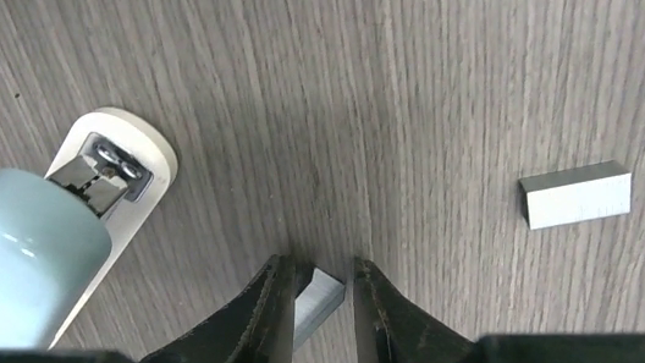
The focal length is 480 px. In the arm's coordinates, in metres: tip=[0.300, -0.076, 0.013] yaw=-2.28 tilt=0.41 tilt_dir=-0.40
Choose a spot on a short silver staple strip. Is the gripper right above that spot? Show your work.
Short silver staple strip: pixel (321, 301)
Spot straight below the gripper: (323, 262)
Gap right in the image ≈ -0.001 m
Gap up in the image ≈ -0.016 m
Image right, in the arm's axes = (cos(yaw), sin(yaw)) = (cos(-2.28), sin(-2.28)) = (-0.651, -0.759)
Image up, in the arm's axes = (-sin(yaw), cos(yaw)) = (0.759, -0.651)
Move = gap right * image right + gap up * image up = -0.001 * (-0.651, -0.759) + (-0.016) * (0.759, -0.651) = (-0.011, 0.011) m
Target = tip + move = (0.300, -0.076) + (-0.011, 0.011) = (0.289, -0.065) m
Length of the move = sqrt((-0.011)^2 + 0.011^2) = 0.016 m
Lined up (within 0.02 m)? 0.016 < 0.02, so yes
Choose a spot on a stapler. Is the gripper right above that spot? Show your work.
Stapler: pixel (18, 245)
Spot straight below the gripper: (323, 262)
Gap right in the image ≈ -0.050 m
Gap up in the image ≈ 0.038 m
Image right, in the arm's axes = (cos(yaw), sin(yaw)) = (cos(-2.28), sin(-2.28)) = (-0.651, -0.759)
Image up, in the arm's axes = (-sin(yaw), cos(yaw)) = (0.759, -0.651)
Move = gap right * image right + gap up * image up = -0.050 * (-0.651, -0.759) + 0.038 * (0.759, -0.651) = (0.061, 0.013) m
Target = tip + move = (0.300, -0.076) + (0.061, 0.013) = (0.361, -0.063) m
Length of the move = sqrt(0.061^2 + 0.013^2) = 0.062 m
Lined up (within 0.02 m)? 0.062 >= 0.02, so no
